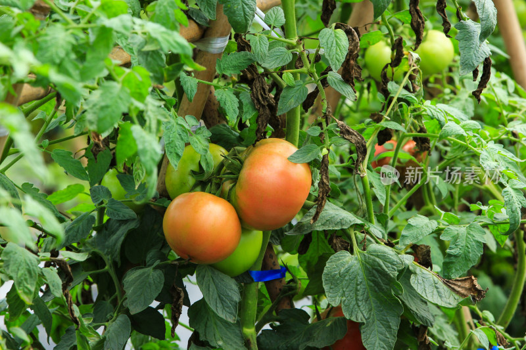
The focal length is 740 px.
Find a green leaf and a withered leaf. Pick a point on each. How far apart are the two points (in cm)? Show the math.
Green leaf: pixel (325, 220), depth ~ 67.5 cm
Withered leaf: pixel (322, 188), depth ~ 64.4 cm
Gap across the image ~ 3.1 cm
Depth gap = 67.5 - 64.4 = 3.1 cm
Distance = sqrt(gap across the image**2 + depth gap**2) = sqrt(3.1**2 + 3.1**2) = 4.4 cm
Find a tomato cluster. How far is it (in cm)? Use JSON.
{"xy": [246, 211], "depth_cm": 63.7}
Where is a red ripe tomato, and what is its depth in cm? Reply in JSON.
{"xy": [270, 186], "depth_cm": 62.3}
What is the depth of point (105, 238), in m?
0.759
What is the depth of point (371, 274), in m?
0.654
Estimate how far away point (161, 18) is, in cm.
49.2
